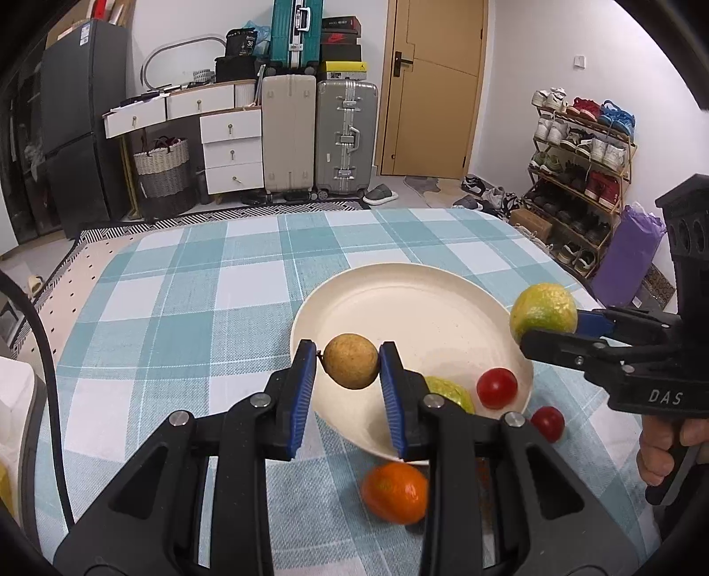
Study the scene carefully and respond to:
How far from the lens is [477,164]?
7.153 feet

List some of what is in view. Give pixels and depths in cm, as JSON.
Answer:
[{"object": "small brown round fruit", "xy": [351, 361], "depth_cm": 11.2}]

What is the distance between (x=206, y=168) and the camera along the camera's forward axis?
1.324 m

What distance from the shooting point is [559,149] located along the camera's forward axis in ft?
3.917

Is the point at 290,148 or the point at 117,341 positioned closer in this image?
the point at 117,341

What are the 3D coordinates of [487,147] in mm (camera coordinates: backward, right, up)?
(-2008, 1253, 1167)

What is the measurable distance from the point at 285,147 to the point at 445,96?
1.464m

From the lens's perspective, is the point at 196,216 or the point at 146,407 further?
the point at 196,216

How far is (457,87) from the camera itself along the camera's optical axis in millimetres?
1767

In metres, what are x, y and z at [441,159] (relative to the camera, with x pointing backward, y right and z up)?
(-2.185, 0.842, 1.058)

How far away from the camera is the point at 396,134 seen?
1.961 metres

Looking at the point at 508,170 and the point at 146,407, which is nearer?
the point at 146,407

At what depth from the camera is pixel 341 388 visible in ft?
0.618

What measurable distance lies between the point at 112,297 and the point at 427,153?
2385 mm

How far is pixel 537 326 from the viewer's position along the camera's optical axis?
0.130 metres

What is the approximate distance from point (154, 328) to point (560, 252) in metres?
1.798

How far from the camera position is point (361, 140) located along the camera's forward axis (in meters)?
1.438

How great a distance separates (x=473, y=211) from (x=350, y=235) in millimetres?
284
